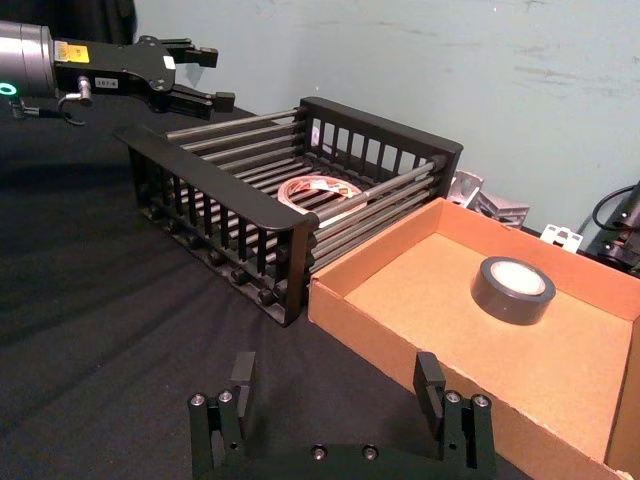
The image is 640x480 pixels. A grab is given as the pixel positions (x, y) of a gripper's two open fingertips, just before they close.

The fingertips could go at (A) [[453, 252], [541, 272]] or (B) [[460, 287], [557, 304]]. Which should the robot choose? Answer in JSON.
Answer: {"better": "B", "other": "misses"}

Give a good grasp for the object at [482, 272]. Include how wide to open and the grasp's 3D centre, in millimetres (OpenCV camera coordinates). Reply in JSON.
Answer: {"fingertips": [[461, 276], [559, 318]], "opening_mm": 81, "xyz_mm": [156, 42, 329]}

